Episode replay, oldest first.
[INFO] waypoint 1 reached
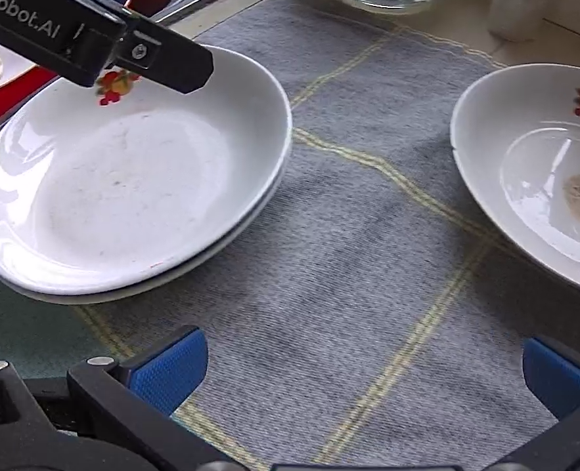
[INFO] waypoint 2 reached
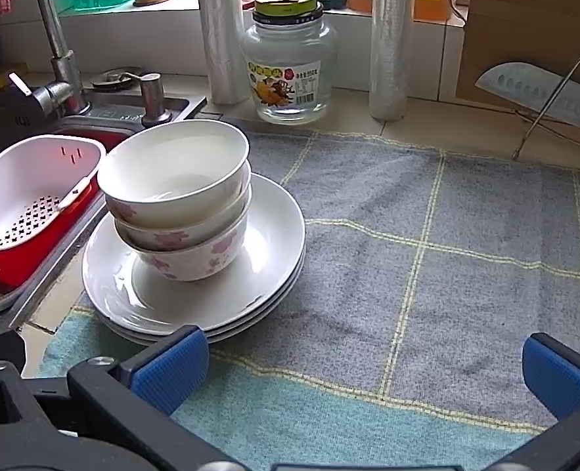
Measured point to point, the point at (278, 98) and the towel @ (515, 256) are 32 cm apart.
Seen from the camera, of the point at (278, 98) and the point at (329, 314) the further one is the point at (278, 98).
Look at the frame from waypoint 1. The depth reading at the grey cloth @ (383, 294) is 22 cm.
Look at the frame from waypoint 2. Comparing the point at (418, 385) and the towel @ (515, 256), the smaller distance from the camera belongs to the point at (418, 385).
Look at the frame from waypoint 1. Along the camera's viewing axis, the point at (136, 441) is 7 cm out.
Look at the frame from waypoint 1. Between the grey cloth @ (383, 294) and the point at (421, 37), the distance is 23 cm.
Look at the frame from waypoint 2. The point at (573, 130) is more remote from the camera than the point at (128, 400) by 42 cm.
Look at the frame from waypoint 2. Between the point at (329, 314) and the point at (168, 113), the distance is 39 cm.
